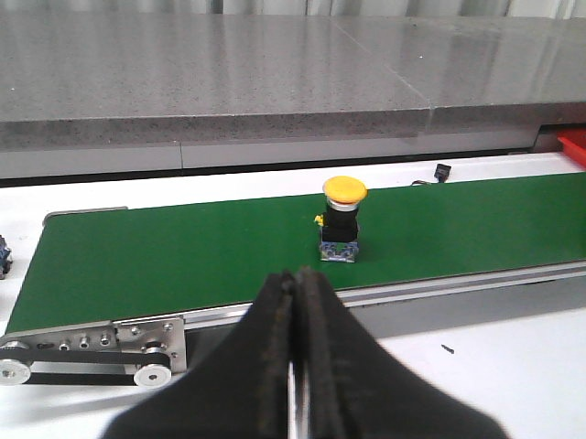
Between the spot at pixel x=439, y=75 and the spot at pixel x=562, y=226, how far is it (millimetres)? 407 millimetres
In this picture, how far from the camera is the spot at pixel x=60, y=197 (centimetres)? 59.5 centimetres
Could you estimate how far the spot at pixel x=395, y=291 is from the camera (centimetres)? 39.6 centimetres
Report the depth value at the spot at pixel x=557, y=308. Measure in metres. 0.472 metres
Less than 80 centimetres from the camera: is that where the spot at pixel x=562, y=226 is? yes
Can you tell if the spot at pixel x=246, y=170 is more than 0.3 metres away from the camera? yes
